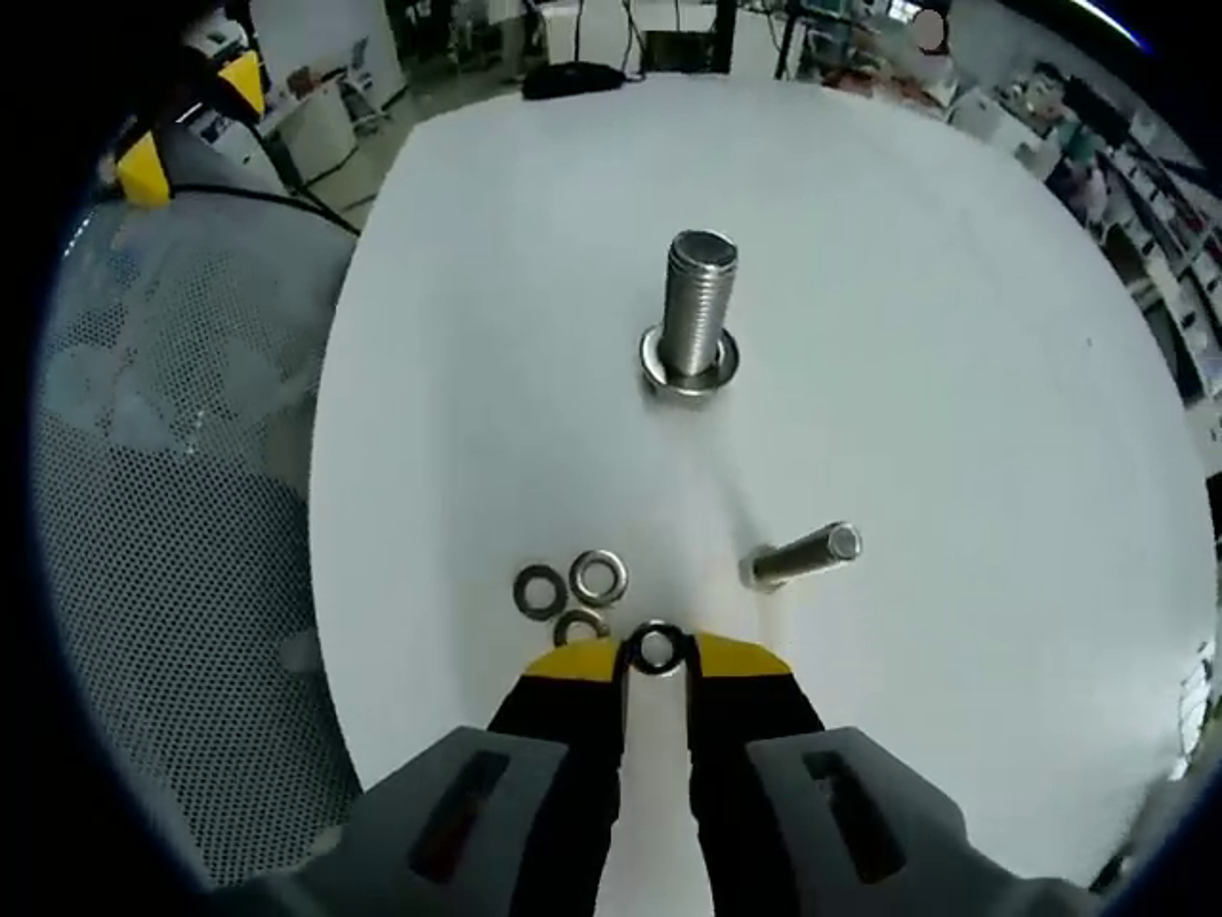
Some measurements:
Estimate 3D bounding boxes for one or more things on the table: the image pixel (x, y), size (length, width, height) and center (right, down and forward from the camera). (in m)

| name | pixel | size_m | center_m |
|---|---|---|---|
| silver metal bolt | [837, 543] | [0.011, 0.010, 0.061] | [0.049, 0.029, 0.101] |
| silver metal bolt | [692, 354] | [0.035, 0.024, 0.067] | [0.026, -0.039, 0.125] |

